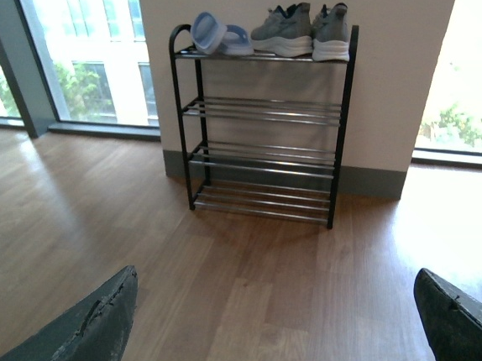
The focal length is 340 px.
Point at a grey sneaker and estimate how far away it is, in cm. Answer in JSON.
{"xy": [283, 34], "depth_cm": 84.1}
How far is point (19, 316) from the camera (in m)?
0.889
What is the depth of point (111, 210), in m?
1.273
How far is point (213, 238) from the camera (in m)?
1.099
